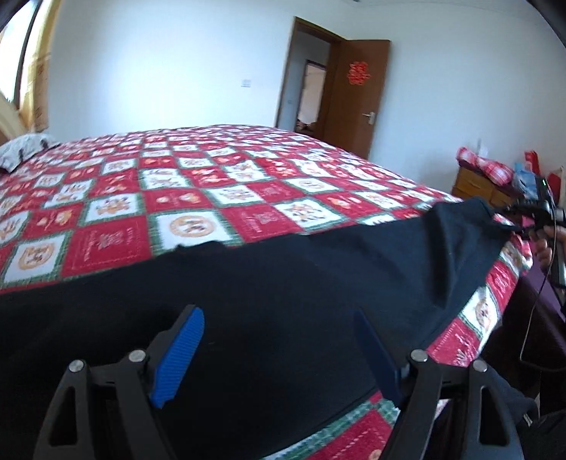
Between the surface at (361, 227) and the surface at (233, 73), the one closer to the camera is the surface at (361, 227).
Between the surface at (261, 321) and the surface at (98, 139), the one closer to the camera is the surface at (261, 321).
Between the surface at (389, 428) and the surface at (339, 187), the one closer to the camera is the surface at (389, 428).
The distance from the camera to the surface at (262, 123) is 248.1 centimeters.
